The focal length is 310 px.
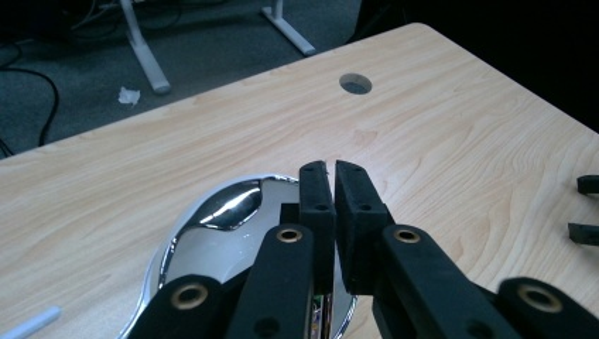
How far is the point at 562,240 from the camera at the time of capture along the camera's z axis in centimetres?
33.2

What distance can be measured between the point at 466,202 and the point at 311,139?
19.4 centimetres

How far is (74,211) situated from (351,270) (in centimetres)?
31.0

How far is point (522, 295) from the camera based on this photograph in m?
0.056

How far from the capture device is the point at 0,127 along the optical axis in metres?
1.116

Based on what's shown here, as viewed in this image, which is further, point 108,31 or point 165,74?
point 108,31

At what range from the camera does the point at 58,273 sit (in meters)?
0.257

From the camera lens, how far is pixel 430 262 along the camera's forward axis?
6.3 centimetres

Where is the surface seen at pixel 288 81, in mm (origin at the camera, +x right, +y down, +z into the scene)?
(-16, -128, 441)

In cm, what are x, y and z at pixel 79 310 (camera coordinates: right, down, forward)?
(-17.6, 11.2, 24.3)

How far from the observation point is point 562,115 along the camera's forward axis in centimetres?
46.7

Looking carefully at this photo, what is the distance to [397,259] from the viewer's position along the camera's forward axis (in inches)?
2.55

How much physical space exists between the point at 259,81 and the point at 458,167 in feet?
0.943

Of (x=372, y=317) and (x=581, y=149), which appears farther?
(x=581, y=149)

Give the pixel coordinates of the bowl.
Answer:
[228, 240]

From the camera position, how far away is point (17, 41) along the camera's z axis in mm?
1389

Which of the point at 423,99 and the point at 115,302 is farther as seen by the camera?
the point at 423,99

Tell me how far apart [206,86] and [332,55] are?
101.6 cm
